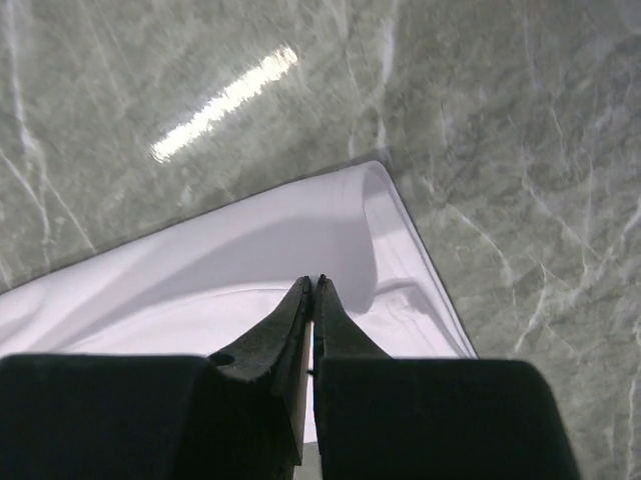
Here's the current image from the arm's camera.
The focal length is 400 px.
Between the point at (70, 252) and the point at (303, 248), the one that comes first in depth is the point at (303, 248).
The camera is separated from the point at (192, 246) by 0.259 meters.
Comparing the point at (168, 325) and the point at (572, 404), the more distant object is the point at (168, 325).
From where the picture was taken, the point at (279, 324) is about 0.098 meters away.
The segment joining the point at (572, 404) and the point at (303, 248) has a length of 0.215 meters.
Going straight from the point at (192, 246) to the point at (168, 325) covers 0.089 meters.
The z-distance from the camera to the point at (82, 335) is 0.327 meters.
